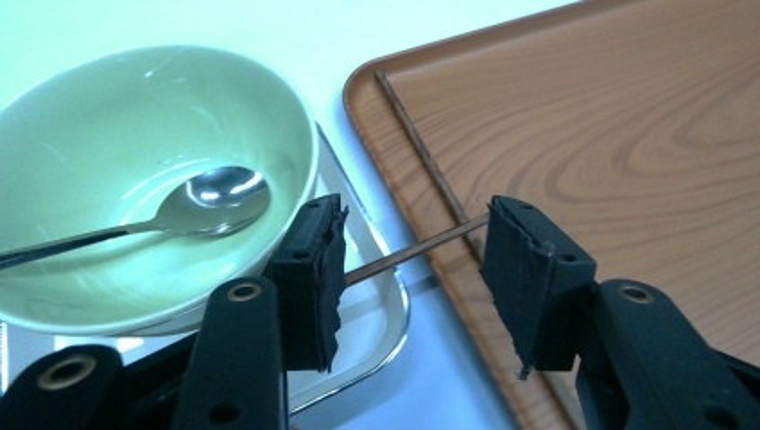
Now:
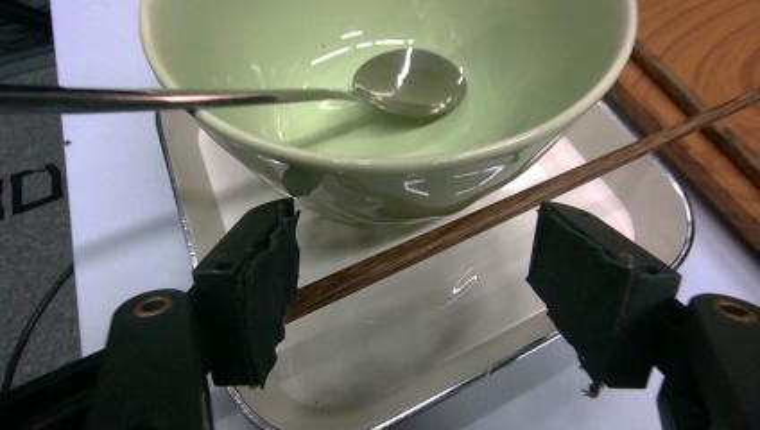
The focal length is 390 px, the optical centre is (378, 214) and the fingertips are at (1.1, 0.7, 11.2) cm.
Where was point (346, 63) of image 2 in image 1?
[157, 191]
